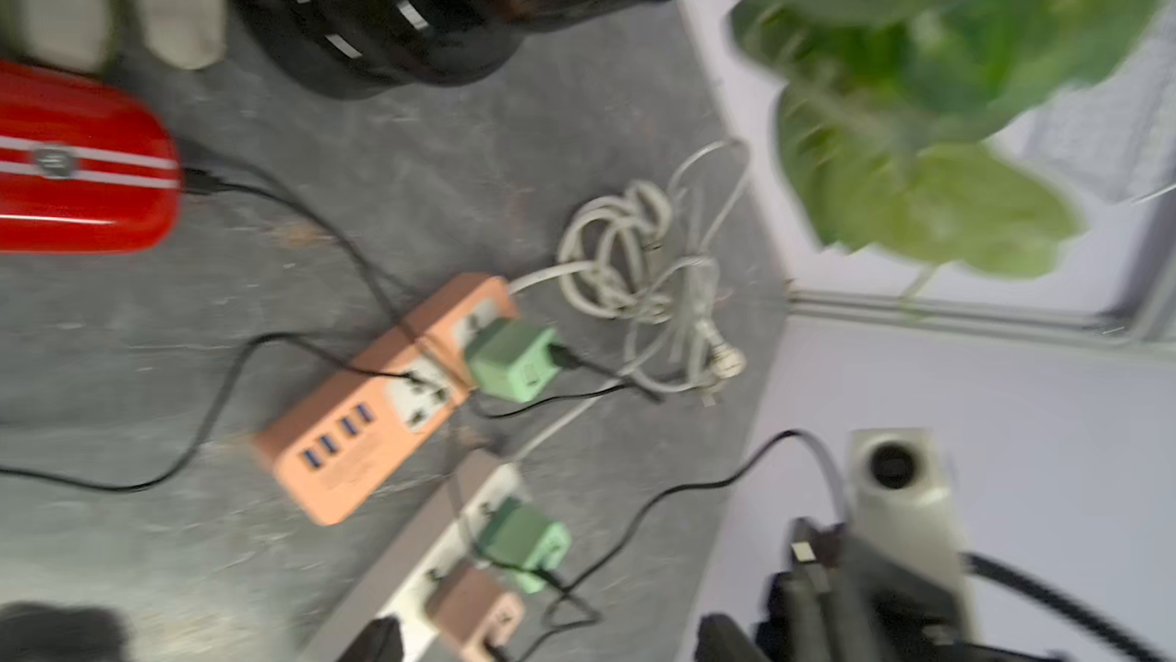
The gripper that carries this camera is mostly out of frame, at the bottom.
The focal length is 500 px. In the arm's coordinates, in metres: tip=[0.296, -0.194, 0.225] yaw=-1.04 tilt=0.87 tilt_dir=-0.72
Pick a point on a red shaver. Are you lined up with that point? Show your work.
Red shaver: at (67, 159)
Spot straight below the gripper: (203, 406)
Offset right in the image ≈ -0.035 m
Offset up in the image ≈ 0.093 m
Image right, in the arm's axes = (cos(yaw), sin(yaw)) = (cos(-1.04), sin(-1.04)) = (0.506, -0.862)
Image up, in the arm's axes = (-sin(yaw), cos(yaw)) = (0.862, 0.506)
Move = offset right × image right + offset up × image up = -0.035 × (0.506, -0.862) + 0.093 × (0.862, 0.506) = (0.062, 0.077) m
Target = tip + move = (0.296, -0.194) + (0.062, 0.077) = (0.358, -0.117) m
Length of the move = √(0.062² + 0.077²) = 0.099 m
Lined up (within 0.02 m)? 0.099 ≥ 0.02, so no
